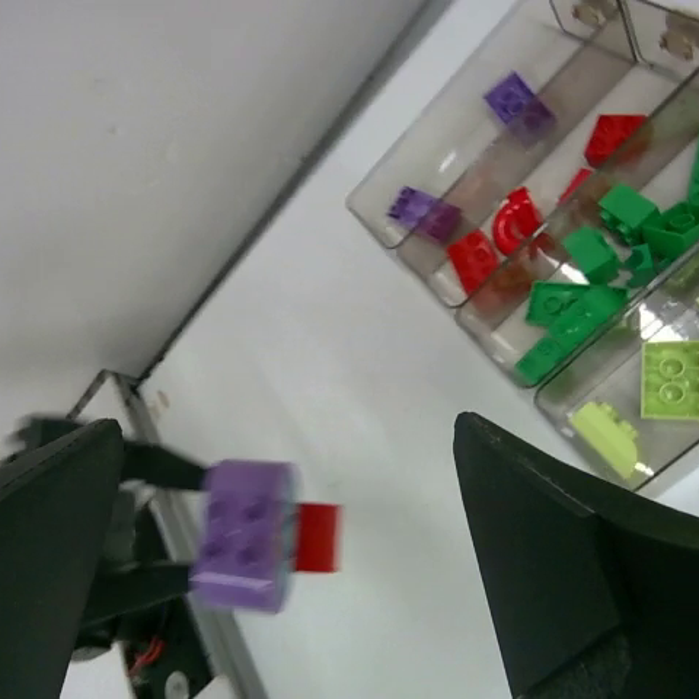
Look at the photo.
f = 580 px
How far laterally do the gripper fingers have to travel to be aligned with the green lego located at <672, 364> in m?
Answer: 0.225 meters right, more or less.
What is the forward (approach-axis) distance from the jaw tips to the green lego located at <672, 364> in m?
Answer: Around 0.133 meters forward.
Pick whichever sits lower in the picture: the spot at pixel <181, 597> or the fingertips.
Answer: The spot at pixel <181, 597> is lower in the picture.
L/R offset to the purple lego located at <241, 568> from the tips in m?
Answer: It comes to 0.021 meters left.
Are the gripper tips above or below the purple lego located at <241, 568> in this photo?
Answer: In the photo, the gripper tips are above the purple lego located at <241, 568>.
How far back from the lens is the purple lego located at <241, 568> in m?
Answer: Looks like 0.228 meters.
